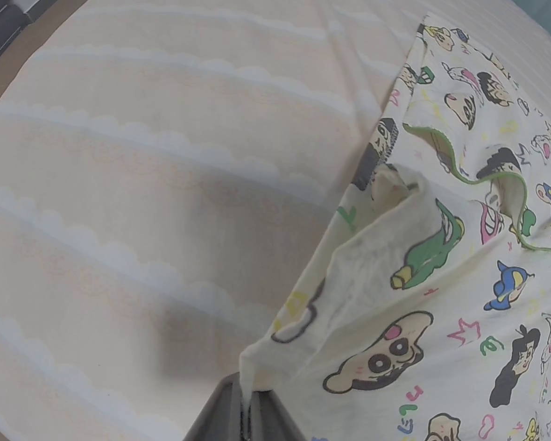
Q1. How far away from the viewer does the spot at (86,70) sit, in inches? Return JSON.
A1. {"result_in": 5.9}

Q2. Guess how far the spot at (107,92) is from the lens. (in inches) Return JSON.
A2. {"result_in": 5.6}

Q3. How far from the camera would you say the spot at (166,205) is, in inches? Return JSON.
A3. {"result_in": 4.8}

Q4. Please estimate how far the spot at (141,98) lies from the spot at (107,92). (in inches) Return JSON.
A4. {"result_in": 1.3}

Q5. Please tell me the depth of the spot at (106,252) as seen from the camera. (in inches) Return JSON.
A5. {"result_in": 4.3}

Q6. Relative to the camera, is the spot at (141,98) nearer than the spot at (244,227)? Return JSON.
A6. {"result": false}

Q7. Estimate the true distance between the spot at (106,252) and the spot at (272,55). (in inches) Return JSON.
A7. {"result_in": 6.9}

